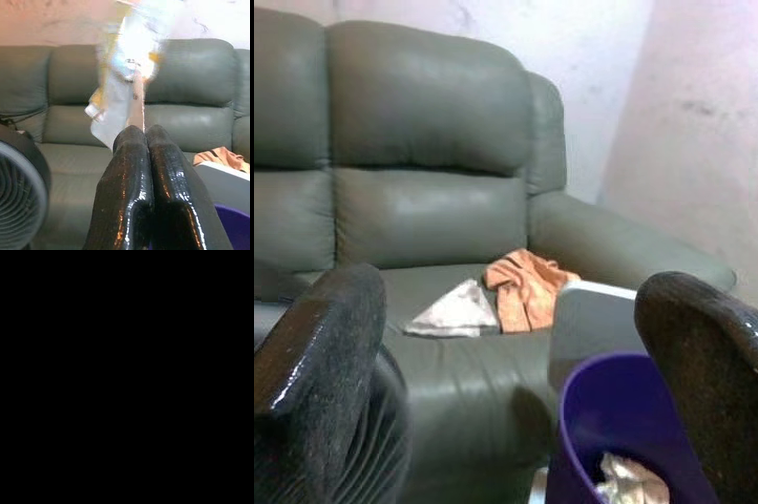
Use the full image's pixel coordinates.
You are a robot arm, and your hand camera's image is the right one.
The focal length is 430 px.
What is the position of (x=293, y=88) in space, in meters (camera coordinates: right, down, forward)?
(-0.455, -0.350, 0.884)

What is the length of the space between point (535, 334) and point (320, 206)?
0.56m

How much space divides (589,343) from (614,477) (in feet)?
0.61

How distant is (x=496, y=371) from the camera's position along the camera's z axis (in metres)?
0.73

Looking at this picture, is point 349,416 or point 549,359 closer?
point 349,416

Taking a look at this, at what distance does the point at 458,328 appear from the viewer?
0.84 m

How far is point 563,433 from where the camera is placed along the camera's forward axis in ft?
1.42

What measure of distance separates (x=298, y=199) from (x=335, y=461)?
3.189 feet

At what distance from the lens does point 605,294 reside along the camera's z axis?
2.048 ft

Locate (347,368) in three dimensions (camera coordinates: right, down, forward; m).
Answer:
(-0.028, 0.021, 0.074)

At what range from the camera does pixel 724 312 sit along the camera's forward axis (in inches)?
2.94

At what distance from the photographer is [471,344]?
2.588ft

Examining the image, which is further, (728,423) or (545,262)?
(545,262)

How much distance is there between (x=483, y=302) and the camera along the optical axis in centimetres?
91.9

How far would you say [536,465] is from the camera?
29.61 inches

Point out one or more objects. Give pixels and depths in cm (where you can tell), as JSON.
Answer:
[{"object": "orange cloth", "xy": [528, 289], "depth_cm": 95.9}, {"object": "bin", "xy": [622, 432]}]

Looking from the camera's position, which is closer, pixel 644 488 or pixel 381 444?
pixel 381 444

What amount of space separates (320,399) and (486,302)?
864 millimetres
